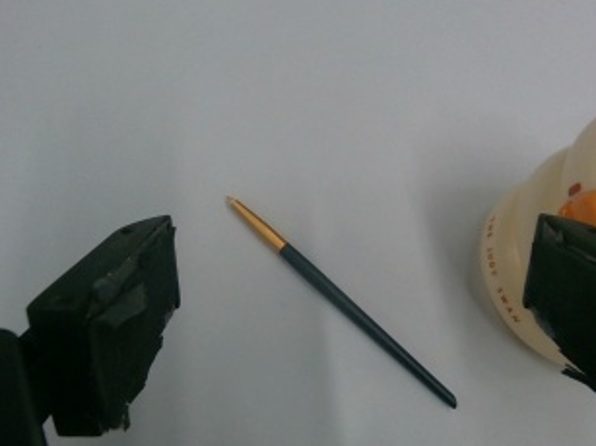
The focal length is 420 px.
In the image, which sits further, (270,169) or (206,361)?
(270,169)

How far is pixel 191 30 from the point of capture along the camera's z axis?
27.1 cm

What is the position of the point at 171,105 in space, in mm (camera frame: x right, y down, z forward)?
(-73, -68, 246)

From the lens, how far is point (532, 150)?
0.26 meters

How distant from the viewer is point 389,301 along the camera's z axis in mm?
211

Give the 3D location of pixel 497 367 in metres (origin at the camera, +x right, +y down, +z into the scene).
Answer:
(0.098, 0.071, 0.203)

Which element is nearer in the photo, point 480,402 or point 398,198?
point 480,402

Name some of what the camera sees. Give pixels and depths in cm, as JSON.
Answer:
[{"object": "paintbrush", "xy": [342, 301], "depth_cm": 20.4}]

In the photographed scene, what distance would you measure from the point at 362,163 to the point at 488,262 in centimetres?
8.7

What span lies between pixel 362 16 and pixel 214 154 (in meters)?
0.15

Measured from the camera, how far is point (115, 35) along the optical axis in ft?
0.86

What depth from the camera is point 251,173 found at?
0.23m

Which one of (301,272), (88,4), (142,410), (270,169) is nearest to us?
(142,410)

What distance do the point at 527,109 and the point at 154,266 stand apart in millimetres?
273

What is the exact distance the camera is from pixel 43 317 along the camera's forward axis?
65mm

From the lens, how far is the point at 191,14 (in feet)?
0.91

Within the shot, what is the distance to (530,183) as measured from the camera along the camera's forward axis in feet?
0.62

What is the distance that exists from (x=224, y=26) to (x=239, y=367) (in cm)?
21.2
